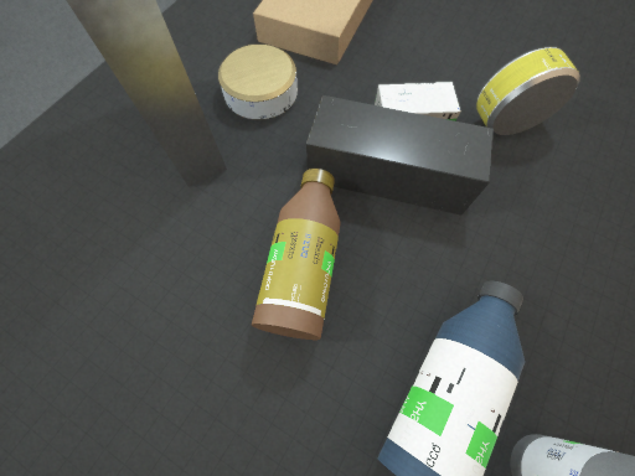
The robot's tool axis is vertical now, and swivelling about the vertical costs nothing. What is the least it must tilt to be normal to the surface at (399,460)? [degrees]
50°

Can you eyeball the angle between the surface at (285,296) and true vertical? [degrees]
85°

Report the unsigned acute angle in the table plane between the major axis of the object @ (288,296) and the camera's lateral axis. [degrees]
80°

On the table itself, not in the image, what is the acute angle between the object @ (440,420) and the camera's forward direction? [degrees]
32°

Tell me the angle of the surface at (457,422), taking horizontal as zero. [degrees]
9°

